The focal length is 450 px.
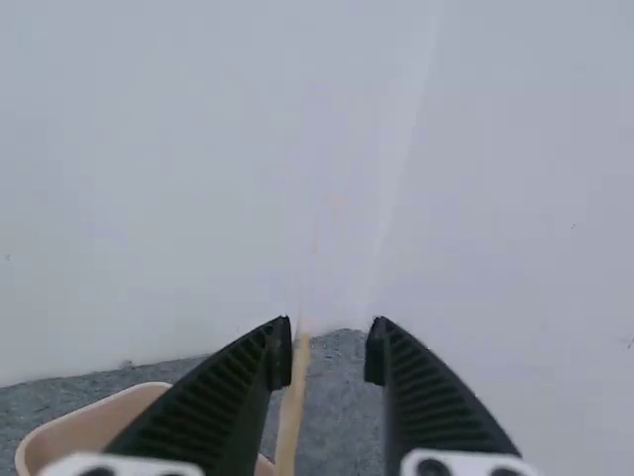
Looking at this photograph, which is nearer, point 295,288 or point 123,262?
point 123,262

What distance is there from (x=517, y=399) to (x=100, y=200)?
0.474m

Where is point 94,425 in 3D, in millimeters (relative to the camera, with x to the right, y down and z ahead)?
(-115, 93, 222)

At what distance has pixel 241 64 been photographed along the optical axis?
1.435 feet

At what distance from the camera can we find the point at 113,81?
39.2 centimetres

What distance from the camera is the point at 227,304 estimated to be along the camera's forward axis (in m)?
0.547

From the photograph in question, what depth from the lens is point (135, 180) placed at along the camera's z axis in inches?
17.20

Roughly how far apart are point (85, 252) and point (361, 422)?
319mm

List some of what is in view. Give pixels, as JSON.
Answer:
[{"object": "single chopstick", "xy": [290, 407]}]

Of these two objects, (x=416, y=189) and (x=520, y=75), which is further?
(x=416, y=189)

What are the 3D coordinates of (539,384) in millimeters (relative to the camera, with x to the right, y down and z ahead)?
(219, 150, 463)

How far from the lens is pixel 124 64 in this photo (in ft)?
1.282

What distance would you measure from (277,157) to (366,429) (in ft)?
0.980

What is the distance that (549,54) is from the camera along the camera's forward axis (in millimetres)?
433

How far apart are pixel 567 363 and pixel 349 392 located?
218 mm

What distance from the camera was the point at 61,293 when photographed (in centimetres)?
44.5

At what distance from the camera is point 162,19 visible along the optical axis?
1.283 ft

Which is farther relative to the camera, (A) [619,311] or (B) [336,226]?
(B) [336,226]
